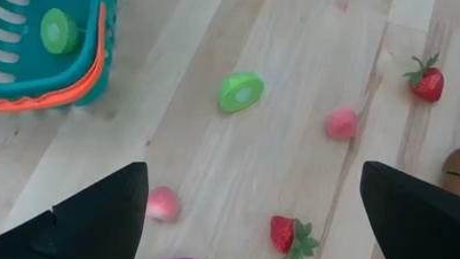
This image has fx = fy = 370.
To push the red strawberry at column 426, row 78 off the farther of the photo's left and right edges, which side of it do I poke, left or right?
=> right
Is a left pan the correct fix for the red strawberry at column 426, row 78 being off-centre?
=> no
